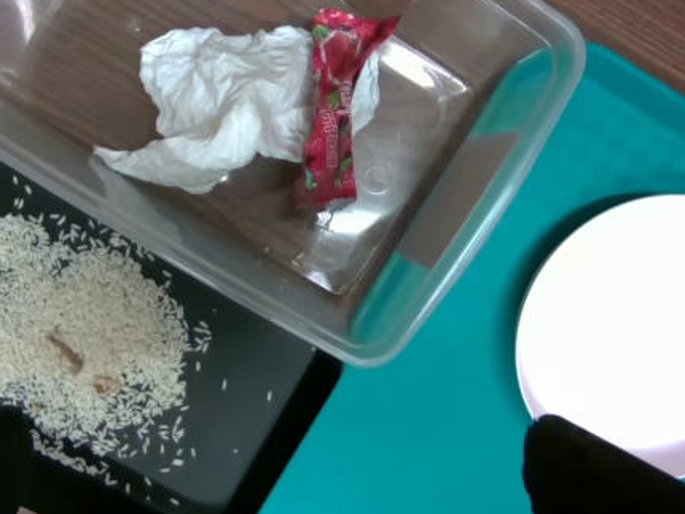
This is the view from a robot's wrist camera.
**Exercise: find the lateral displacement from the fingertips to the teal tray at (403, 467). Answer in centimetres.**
8.4 right

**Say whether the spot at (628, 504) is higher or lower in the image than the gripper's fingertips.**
lower

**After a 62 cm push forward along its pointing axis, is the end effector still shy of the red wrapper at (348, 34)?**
no

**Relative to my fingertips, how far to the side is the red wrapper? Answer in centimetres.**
3.9 right

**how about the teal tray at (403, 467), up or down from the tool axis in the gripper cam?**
down

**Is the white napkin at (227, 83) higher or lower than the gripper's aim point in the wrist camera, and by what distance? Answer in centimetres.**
3.2 up

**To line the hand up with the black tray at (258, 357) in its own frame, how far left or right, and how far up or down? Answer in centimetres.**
1.5 left, 14.0 down

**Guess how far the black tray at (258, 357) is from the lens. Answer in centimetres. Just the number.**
34.2

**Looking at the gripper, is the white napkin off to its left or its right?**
left

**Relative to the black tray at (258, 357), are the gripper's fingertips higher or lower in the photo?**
lower

